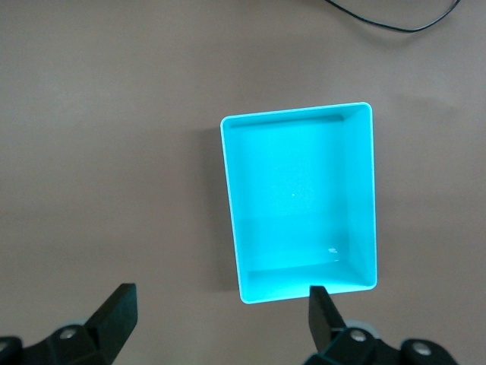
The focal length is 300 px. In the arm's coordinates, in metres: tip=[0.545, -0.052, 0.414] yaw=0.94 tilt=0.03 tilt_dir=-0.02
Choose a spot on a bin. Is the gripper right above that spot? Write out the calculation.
Bin: pixel (364, 197)
Where the gripper would land: (233, 185)
Error right in the image ≈ 0.231 m
Error up in the image ≈ -0.017 m
Image right, in the arm's axes = (cos(yaw), sin(yaw)) = (cos(0.94), sin(0.94)) = (0.590, 0.808)
Image up, in the arm's axes = (-sin(yaw), cos(yaw)) = (-0.808, 0.590)
Move = error right × image right + error up × image up = 0.231 × (0.590, 0.808) + (-0.017) × (-0.808, 0.590) = (0.150, 0.177) m
Target = tip + move = (0.545, -0.052) + (0.150, 0.177) = (0.695, 0.125) m
Distance to move = √(0.150² + 0.177²) = 0.232 m
Lined up (within 0.02 m)? 0.232 ≥ 0.02, so no
